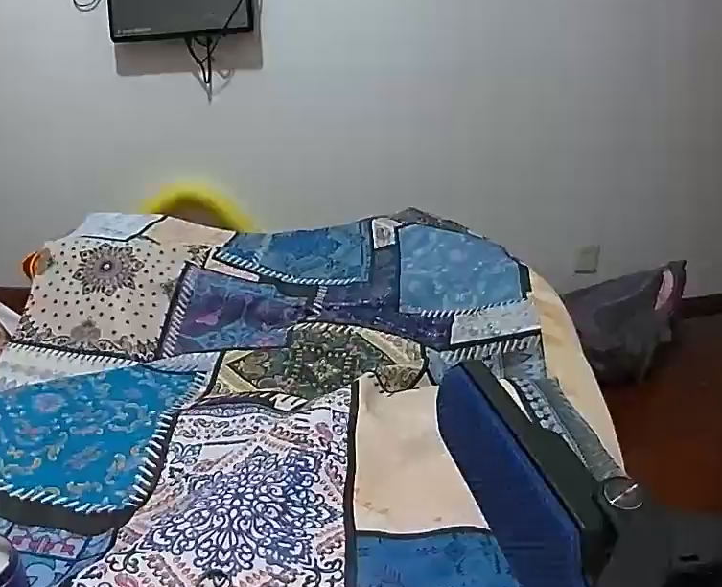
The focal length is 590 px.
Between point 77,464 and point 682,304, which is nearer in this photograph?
point 77,464

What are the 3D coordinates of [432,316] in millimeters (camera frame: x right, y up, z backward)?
(104, -33, -847)

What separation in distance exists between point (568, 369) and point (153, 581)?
1.876ft

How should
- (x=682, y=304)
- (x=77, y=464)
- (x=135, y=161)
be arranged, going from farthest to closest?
(x=682, y=304) → (x=135, y=161) → (x=77, y=464)

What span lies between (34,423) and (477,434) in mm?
506

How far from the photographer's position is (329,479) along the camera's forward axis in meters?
0.425

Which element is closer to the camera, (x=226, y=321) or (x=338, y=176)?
(x=226, y=321)

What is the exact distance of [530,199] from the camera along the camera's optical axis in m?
1.767

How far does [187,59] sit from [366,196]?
2.113ft

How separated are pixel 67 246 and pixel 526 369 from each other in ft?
2.260

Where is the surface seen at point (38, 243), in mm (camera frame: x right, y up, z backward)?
(-1009, 144, -1668)

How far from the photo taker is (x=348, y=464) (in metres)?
0.444

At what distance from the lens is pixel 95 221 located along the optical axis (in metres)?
0.947

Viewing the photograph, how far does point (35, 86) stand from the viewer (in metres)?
1.470

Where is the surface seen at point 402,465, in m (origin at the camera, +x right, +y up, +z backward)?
(0.039, -0.138, -0.468)

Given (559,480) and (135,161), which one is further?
(135,161)

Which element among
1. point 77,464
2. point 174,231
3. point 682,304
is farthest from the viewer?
point 682,304

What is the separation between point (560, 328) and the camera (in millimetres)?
831

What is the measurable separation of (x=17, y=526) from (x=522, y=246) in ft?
5.467

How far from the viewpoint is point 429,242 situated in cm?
98.9

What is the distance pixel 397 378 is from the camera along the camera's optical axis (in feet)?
2.086

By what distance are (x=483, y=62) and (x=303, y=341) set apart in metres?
1.202

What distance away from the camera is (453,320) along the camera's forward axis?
32.89 inches
